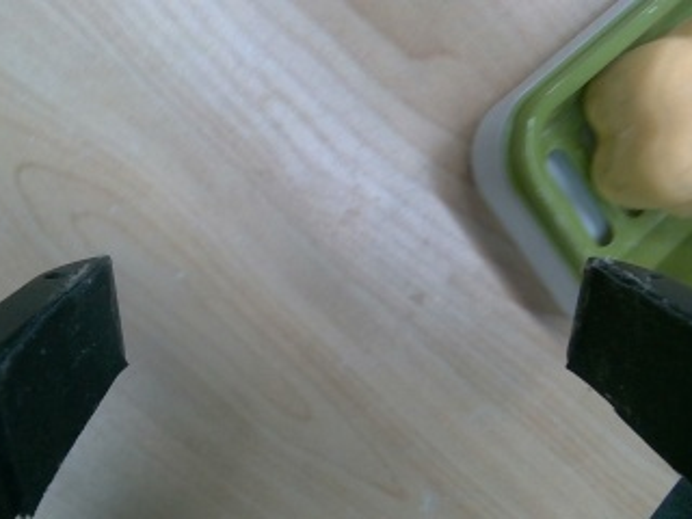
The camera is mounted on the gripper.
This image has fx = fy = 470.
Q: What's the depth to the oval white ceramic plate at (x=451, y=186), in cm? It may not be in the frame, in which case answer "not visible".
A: not visible
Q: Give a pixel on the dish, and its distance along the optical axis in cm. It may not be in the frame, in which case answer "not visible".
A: (x=535, y=182), 14.0cm
